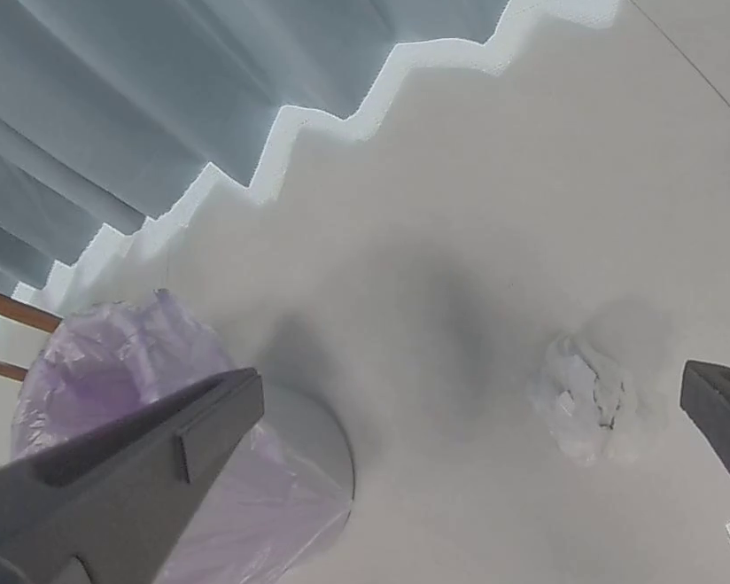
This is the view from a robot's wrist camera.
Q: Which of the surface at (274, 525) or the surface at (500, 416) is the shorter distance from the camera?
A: the surface at (274, 525)
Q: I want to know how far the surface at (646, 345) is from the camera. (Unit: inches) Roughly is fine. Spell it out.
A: fourteen inches
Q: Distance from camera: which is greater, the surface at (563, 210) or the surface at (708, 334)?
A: the surface at (563, 210)
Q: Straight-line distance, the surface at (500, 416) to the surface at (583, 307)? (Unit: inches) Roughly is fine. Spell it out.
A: five inches
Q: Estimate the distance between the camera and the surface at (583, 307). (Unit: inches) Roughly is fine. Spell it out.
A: fifteen inches
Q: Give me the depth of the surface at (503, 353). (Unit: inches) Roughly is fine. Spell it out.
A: seventeen inches
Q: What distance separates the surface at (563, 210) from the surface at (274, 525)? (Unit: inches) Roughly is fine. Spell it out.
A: fifteen inches
